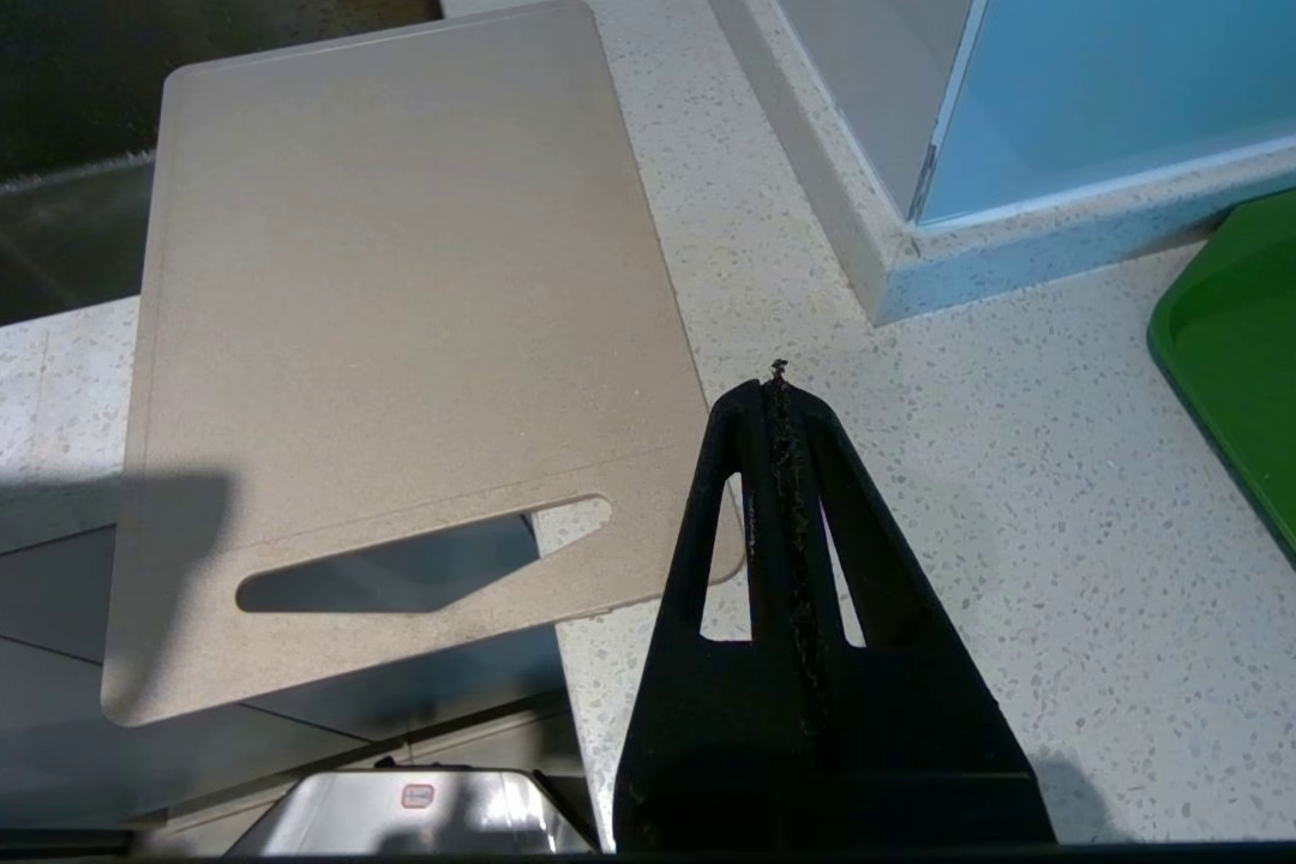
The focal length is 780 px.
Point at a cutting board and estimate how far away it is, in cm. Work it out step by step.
Pixel: (413, 361)
Edge pixels: (133, 402), (666, 275)
Size in the image = √((666 - 133)² + (402 - 275)²) = 548 px
Physical size ≈ 26.1 cm
Depth = focal length · physical size / size in the image = 780 · 26.1 / 548 = 37.1 cm
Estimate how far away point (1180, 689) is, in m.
0.293
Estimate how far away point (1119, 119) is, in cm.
31.2
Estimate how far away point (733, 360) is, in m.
0.366
